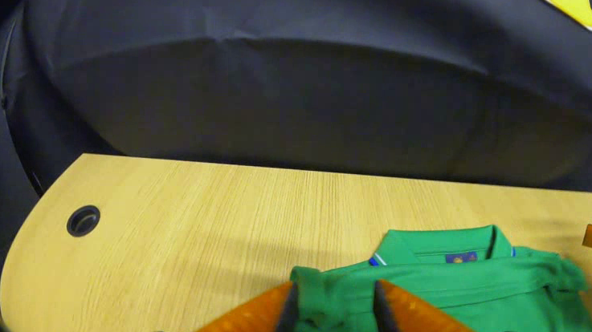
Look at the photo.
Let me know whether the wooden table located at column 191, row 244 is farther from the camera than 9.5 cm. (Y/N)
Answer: Y.
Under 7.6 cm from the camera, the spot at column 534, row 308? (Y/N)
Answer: N.
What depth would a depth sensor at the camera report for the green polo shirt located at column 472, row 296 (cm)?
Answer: Approx. 15.9 cm.
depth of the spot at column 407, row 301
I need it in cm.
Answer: Approx. 10.6 cm.
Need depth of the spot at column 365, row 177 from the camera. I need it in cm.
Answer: Approx. 31.1 cm.
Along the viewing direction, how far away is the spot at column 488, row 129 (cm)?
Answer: Approx. 25.6 cm.
